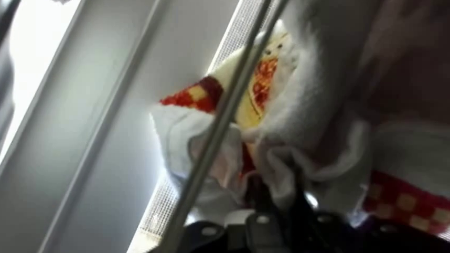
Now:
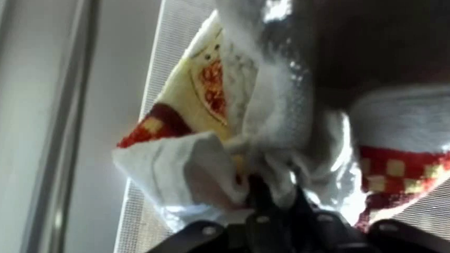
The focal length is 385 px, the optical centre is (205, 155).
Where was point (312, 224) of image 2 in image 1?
on the gripper
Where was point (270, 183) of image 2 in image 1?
moved
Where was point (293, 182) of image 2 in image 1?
moved
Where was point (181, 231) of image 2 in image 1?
on the gripper
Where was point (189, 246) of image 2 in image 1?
on the gripper
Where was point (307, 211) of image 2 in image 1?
on the gripper
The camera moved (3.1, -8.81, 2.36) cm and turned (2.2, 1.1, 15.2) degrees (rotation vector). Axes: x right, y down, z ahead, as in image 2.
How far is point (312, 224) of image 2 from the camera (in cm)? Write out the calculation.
Match in image 1: it moves with the camera, so can't triangulate
Depth by eye ≈ 12.5 cm
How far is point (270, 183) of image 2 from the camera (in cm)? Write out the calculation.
Match in image 1: it moved, so can't triangulate
Depth by eye ≈ 15.0 cm
